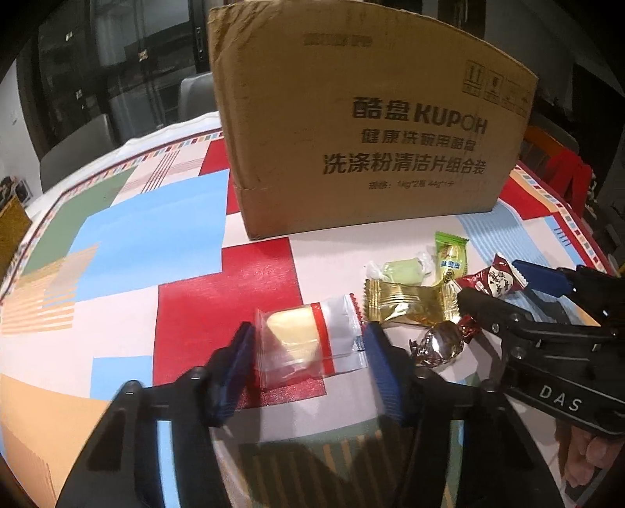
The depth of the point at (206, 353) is 115 mm.
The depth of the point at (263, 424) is 94 mm.
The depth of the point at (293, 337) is 114 mm.
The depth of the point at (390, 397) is 74 mm.
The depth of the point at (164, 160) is 287 mm.
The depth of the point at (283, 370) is 107 mm.
